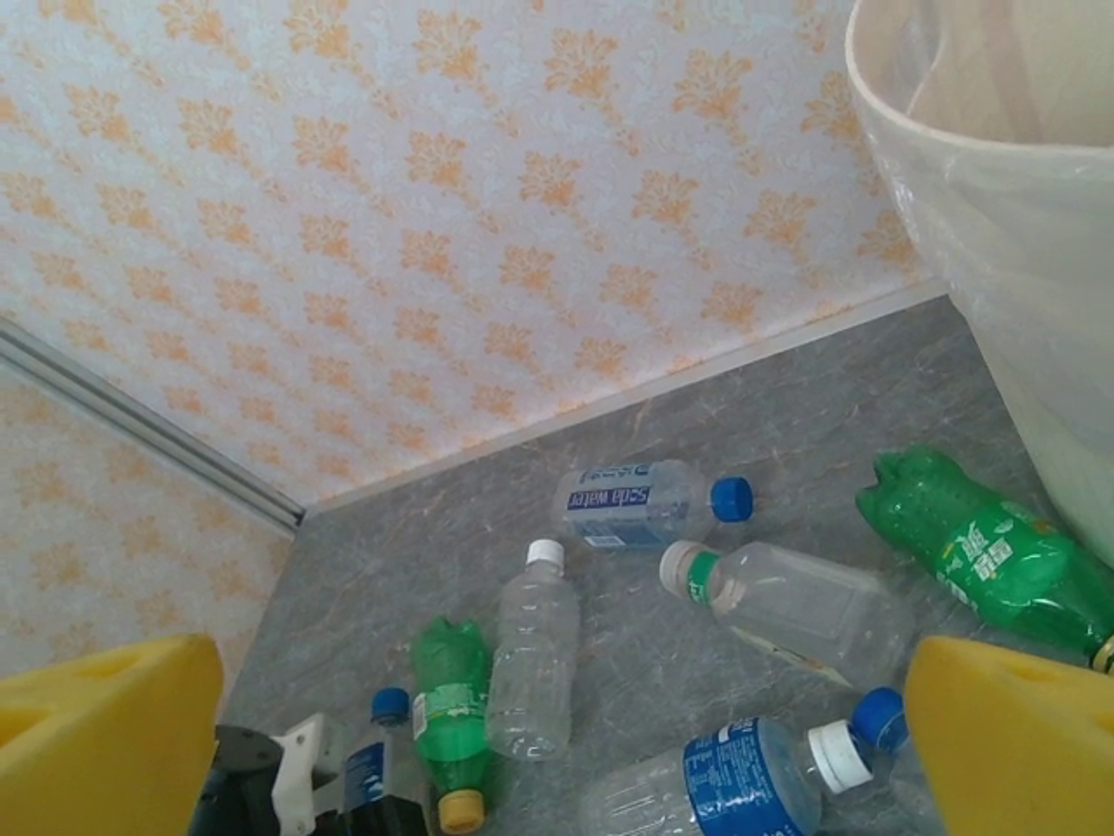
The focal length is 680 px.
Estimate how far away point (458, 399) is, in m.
0.772
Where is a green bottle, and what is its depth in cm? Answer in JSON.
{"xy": [1003, 561], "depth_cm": 33.9}
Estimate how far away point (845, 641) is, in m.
0.360
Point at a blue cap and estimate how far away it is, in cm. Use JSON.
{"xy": [733, 497], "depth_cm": 48.4}
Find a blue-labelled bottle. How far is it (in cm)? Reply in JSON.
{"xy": [651, 505], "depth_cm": 50.6}
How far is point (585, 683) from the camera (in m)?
0.514
